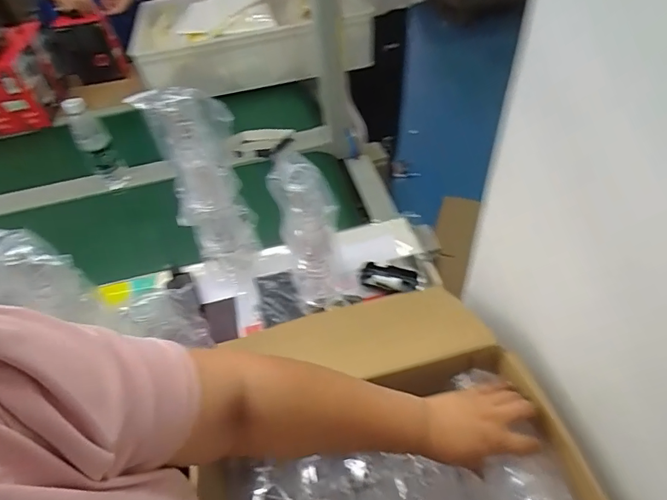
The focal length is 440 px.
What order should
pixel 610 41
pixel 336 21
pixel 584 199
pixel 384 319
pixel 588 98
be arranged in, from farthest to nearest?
pixel 336 21
pixel 384 319
pixel 584 199
pixel 588 98
pixel 610 41

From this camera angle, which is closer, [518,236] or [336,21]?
[518,236]

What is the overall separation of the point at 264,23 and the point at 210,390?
4.176 ft

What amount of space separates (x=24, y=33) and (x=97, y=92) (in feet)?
0.936

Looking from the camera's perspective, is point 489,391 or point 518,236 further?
point 518,236

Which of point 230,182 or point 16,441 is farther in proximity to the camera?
point 230,182

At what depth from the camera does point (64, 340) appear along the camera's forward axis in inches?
10.50

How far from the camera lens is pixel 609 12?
385mm

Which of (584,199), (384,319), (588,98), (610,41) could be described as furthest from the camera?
(384,319)

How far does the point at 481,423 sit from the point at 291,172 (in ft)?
1.248

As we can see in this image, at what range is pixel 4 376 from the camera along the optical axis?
21.6 cm

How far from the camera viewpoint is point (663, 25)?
1.292 ft

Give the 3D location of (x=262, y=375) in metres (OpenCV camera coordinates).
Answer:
(-0.059, 0.103, 0.366)

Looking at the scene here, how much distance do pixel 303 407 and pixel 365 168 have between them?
86.8cm

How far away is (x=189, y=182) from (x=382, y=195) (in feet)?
1.995

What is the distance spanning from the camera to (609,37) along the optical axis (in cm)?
40.3

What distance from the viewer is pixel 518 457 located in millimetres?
479

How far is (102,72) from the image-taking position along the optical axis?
4.992ft

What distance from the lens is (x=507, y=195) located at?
0.546 meters

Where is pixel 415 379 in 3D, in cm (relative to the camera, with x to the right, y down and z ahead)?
(9.5, 14.9, 51.7)

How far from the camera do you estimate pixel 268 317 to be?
79.2cm

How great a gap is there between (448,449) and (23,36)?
1.570 metres

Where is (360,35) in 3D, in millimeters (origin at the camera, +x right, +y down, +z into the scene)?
(77, -624, 1249)
